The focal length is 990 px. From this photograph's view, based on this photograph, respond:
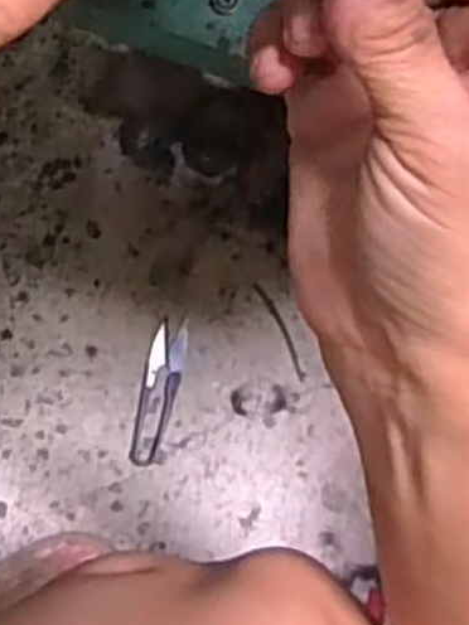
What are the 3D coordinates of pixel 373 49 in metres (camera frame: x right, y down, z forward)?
(0.030, -0.057, 0.212)

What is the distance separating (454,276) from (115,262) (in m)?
0.490

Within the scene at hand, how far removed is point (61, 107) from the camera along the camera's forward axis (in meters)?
0.689

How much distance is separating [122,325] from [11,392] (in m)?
0.089

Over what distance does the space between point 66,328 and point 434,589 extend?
1.347 feet

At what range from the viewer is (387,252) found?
224 millimetres

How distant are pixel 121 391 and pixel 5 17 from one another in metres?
0.517

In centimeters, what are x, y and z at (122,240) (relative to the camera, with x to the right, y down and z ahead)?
(-7.9, -5.2, 69.5)

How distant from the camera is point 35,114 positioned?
2.248ft

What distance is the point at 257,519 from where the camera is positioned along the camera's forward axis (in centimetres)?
70.7

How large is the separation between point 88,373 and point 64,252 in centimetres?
8.6

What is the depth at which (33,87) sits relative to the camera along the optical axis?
684mm

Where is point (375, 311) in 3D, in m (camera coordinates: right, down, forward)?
(0.033, -0.001, 0.239)

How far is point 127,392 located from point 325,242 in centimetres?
45.9

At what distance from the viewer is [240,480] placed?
0.706 meters

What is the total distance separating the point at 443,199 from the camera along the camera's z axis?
21.4 centimetres

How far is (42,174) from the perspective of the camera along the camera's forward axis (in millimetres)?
687

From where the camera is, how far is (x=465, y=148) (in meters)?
0.212
